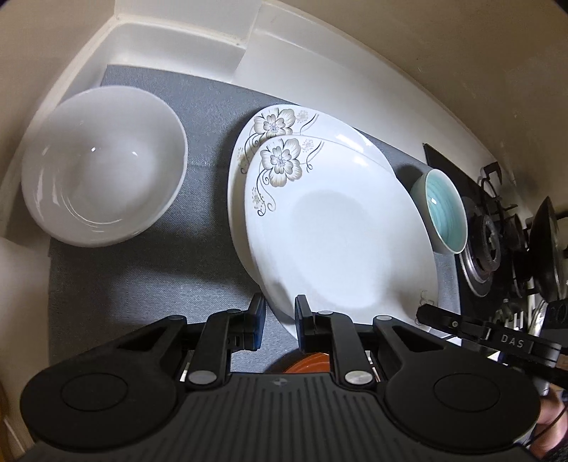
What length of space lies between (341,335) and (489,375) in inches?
2.00

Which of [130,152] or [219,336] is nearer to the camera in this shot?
[219,336]

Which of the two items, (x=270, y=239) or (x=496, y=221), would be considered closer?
(x=270, y=239)

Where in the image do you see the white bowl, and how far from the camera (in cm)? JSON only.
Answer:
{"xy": [103, 167], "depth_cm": 17.4}

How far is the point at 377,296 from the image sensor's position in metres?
0.254

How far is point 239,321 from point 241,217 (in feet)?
0.376

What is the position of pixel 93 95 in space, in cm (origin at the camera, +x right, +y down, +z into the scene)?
(-14.0, -10.4, 13.7)

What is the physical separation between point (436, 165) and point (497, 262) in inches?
9.55

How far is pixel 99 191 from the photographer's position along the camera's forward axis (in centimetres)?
17.1

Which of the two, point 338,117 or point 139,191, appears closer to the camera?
point 139,191

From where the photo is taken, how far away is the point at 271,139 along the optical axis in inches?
8.84

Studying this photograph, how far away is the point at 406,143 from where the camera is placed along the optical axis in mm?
401

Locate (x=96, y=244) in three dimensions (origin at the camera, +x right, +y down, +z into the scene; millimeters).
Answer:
(-107, 4, 124)

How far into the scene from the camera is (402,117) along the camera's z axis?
0.421 m

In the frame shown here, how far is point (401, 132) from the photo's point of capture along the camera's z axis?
1.329ft

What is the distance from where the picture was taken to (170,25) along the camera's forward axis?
188 millimetres

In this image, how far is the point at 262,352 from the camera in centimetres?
21.0

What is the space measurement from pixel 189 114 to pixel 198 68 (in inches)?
2.68
